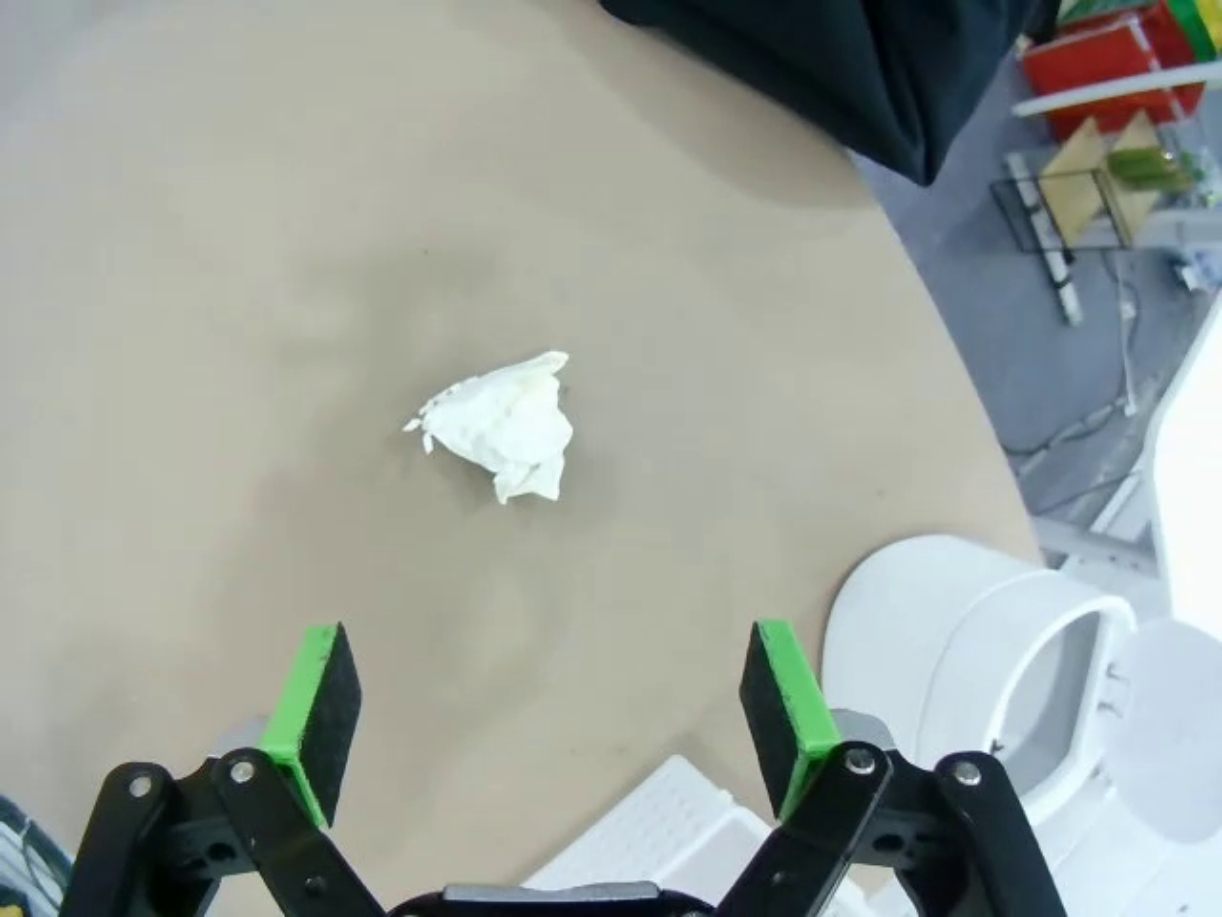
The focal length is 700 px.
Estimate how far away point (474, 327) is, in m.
0.294
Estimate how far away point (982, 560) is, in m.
0.339
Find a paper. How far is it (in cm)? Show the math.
Location: (499, 419)
Edge pixels: (423, 433), (570, 425)
Apparent span = √((570 - 423)² + (433 - 425)²) = 147 px
Real span ≈ 6.2 cm
Depth = focal length × real span / apparent span = 700 × 6.2 / 147 = 29.5 cm
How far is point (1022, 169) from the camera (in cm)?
145.4
